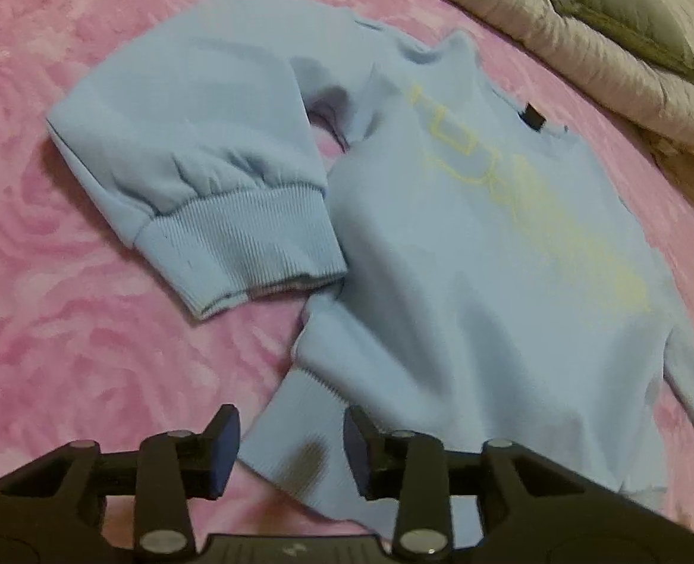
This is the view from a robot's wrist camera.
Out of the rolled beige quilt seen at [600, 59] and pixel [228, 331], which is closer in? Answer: pixel [228, 331]
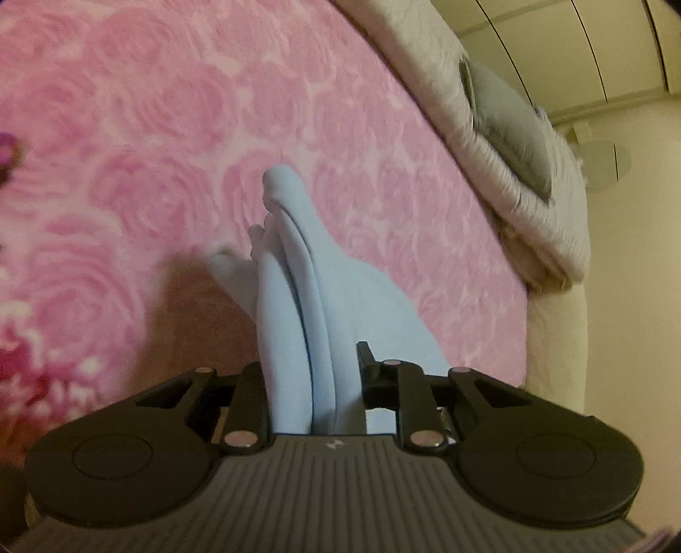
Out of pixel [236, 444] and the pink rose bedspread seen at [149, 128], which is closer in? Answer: pixel [236, 444]
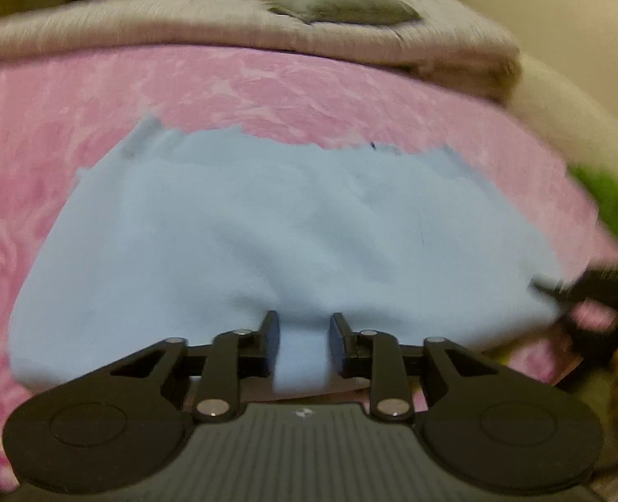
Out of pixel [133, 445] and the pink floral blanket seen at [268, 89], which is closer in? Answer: pixel [133, 445]
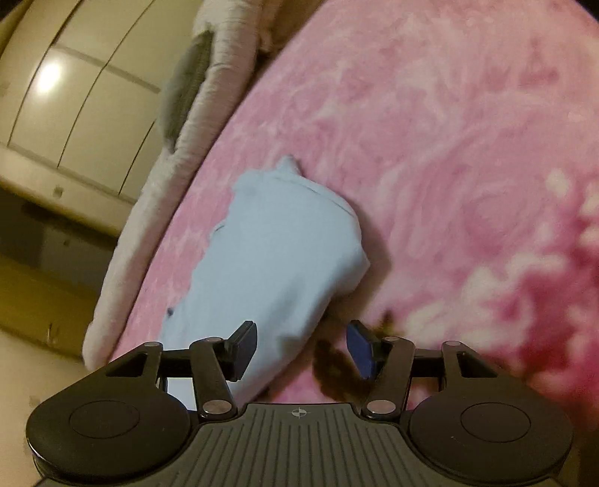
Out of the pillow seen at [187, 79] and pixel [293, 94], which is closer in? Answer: pixel [293, 94]
